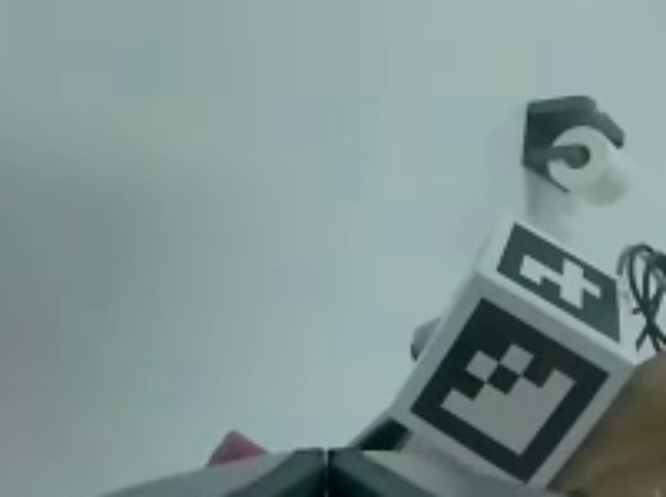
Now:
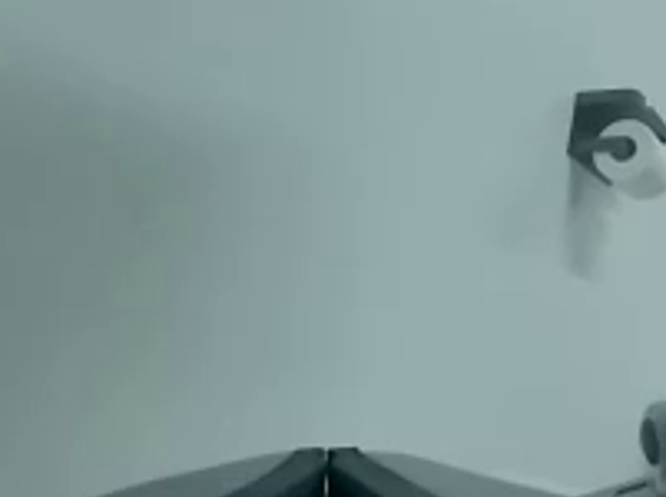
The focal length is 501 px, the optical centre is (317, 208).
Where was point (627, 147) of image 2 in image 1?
[581, 154]
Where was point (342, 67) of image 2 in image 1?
[281, 88]
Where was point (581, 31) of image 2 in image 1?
[530, 38]
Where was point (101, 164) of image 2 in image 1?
[31, 199]
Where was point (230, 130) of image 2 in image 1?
[164, 158]
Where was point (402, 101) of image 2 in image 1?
[345, 118]
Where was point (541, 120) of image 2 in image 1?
[496, 132]
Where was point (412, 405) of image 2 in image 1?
hidden
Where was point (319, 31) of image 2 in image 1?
[255, 52]
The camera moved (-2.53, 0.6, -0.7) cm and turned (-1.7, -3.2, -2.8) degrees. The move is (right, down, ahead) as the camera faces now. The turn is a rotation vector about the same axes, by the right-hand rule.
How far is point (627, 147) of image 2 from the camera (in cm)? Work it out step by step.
In image 1: (581, 154)
Lens distortion: too large to triangulate
Depth by eye ~ 63.3 cm
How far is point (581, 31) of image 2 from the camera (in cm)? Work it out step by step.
In image 1: (530, 38)
Lens distortion: too large to triangulate
Depth by eye ~ 70.5 cm
